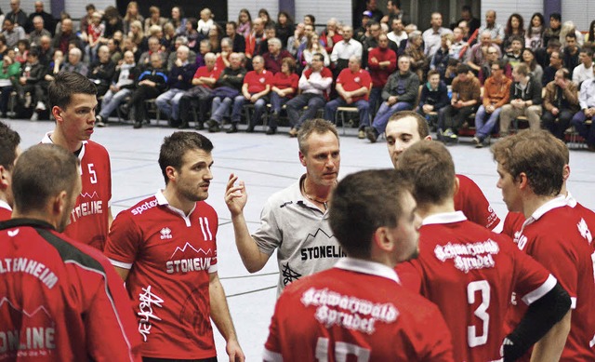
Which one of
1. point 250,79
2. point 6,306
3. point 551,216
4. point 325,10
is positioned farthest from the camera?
point 325,10

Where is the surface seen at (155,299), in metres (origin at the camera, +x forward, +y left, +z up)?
(4.73, 0.74, -0.62)

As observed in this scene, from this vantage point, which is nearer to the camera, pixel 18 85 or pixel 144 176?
pixel 144 176

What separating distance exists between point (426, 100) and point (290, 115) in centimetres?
301

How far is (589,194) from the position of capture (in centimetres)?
1259

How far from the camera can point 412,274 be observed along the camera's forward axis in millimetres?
3348

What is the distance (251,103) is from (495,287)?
17.3m

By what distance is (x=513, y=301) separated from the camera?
13.4ft

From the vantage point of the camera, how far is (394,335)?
2.79 meters

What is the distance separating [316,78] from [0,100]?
30.7ft

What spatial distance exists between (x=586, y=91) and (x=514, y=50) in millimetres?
2332

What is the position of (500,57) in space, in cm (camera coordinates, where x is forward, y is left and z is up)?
(1900, -427, 260)

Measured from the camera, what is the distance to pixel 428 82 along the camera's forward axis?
1827 cm

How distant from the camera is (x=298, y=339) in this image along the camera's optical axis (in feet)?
9.57

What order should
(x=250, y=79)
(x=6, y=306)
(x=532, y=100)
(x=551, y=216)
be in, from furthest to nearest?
(x=250, y=79)
(x=532, y=100)
(x=551, y=216)
(x=6, y=306)

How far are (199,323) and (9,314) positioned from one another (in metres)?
1.67

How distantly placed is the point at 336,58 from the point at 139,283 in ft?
52.9

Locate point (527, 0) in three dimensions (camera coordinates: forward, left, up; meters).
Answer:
(21.73, -5.53, 4.33)

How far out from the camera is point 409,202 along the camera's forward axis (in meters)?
2.94

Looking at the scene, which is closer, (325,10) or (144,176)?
(144,176)

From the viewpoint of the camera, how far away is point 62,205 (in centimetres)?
329

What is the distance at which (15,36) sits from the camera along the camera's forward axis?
2567cm

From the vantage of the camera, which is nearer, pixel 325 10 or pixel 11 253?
pixel 11 253
